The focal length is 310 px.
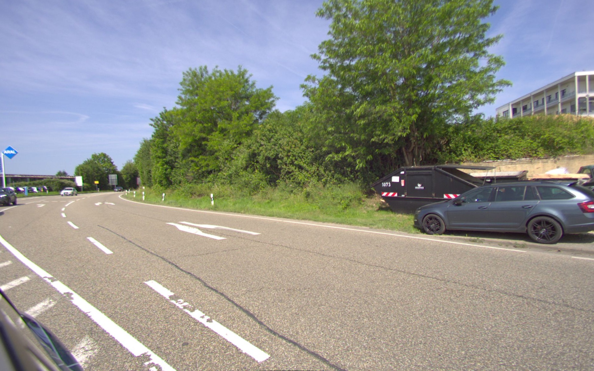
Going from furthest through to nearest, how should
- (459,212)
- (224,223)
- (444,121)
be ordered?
1. (444,121)
2. (224,223)
3. (459,212)

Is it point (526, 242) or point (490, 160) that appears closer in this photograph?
point (526, 242)

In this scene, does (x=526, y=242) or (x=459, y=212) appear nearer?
(x=526, y=242)

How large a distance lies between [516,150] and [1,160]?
2567 inches

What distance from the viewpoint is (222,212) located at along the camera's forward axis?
18170mm

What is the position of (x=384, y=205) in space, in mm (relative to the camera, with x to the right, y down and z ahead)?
(4829, 1071, 16169)

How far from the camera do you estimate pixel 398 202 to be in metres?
12.8

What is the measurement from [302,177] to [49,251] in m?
13.4

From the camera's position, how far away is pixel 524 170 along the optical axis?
511 inches

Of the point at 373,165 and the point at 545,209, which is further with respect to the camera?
the point at 373,165

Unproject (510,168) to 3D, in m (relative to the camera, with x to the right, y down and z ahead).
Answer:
(11.05, -0.78, 15.66)

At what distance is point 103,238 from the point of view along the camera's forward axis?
9.43 metres

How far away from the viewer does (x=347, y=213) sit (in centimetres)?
1448

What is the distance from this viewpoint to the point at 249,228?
36.9 ft

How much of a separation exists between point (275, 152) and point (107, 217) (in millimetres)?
10125

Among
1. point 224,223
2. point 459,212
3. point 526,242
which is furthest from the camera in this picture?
point 224,223

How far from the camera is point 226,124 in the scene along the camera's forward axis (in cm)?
2778

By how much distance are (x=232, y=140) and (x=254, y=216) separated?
13.5m

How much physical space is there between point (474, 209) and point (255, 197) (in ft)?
51.3

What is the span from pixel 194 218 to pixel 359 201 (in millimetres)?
8232

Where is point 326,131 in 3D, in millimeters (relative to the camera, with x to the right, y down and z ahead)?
(2035, -3078, 18478)

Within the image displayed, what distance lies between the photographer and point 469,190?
909 centimetres

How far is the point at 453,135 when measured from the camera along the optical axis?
54.3ft
